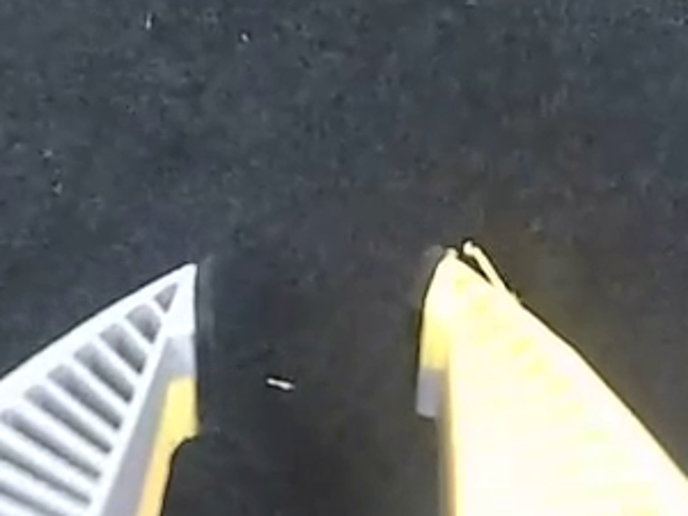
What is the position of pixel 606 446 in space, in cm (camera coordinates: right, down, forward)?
(2.4, 1.7, 10.3)

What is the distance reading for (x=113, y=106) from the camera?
0.487 ft

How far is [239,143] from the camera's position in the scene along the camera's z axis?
15.5 centimetres

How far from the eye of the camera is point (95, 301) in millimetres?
148

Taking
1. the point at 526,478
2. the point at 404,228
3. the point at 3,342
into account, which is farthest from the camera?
the point at 404,228

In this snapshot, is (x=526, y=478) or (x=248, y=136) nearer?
(x=526, y=478)

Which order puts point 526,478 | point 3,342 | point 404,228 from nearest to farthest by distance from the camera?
point 526,478 → point 3,342 → point 404,228

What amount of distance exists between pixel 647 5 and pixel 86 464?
130mm

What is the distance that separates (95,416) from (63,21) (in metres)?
0.07

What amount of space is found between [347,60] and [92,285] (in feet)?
0.17

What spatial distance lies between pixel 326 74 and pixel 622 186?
5.5 centimetres

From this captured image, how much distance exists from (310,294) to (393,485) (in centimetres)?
3.1

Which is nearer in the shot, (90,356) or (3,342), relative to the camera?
(90,356)

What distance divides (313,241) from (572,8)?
61mm

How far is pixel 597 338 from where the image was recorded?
6.99 inches

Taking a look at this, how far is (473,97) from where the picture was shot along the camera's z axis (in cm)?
17.0

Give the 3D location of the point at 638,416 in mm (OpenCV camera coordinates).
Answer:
(48, 26, 181)

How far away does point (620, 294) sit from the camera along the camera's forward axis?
17.9 cm

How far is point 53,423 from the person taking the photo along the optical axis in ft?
0.33

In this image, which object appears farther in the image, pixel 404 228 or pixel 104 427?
pixel 404 228

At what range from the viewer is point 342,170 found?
161 mm

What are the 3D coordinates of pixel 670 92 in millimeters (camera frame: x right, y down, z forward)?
(56, -29, 184)

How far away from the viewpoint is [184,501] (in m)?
0.15
